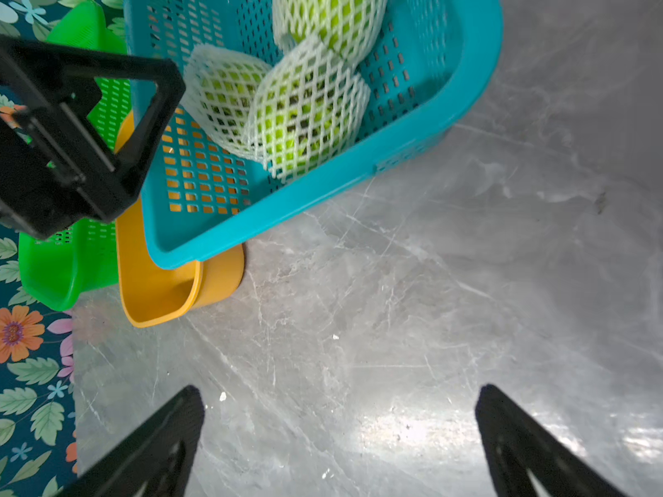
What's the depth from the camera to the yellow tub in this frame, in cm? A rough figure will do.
roughly 36 cm
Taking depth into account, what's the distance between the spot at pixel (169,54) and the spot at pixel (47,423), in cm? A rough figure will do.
roughly 76 cm
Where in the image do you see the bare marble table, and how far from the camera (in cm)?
(438,279), 21 cm
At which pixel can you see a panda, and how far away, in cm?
not in frame
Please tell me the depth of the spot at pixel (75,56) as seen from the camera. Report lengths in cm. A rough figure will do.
roughly 11 cm
